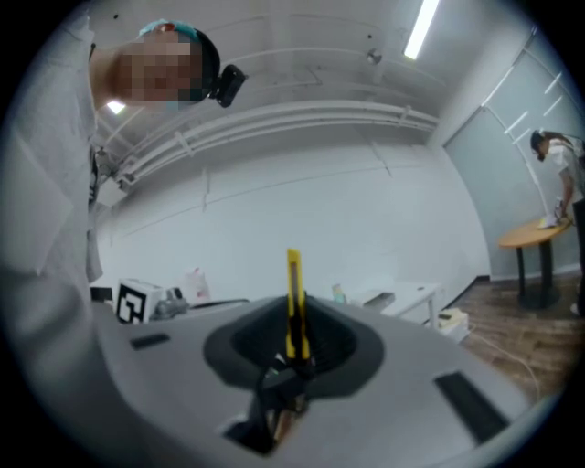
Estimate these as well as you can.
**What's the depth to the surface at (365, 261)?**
131.8 centimeters

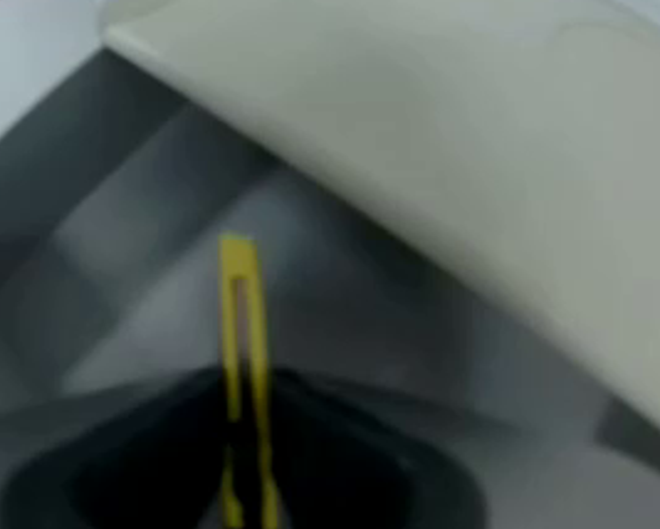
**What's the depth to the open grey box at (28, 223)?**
11.8 centimeters

